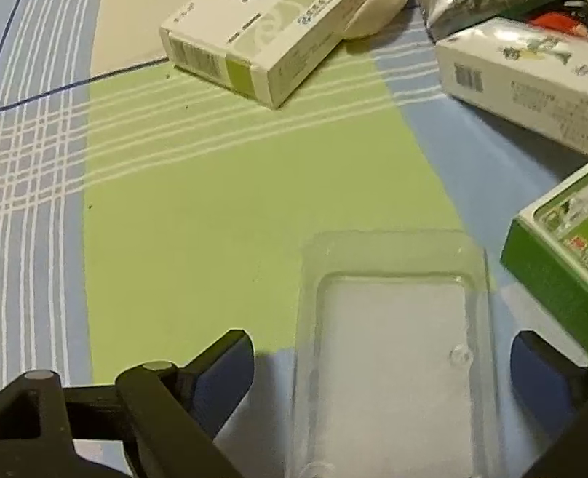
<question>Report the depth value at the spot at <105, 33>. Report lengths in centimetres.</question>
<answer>I'd say 27.2 cm.</answer>
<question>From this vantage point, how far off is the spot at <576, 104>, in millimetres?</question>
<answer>Its depth is about 145 mm.</answer>
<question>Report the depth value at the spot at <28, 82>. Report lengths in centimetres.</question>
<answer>26.0 cm from the camera.</answer>
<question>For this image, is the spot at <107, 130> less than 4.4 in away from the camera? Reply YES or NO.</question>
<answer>NO</answer>
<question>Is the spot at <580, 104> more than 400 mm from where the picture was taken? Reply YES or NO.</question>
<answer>NO</answer>
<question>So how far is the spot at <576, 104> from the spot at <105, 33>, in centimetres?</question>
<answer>I'd say 24.0 cm.</answer>
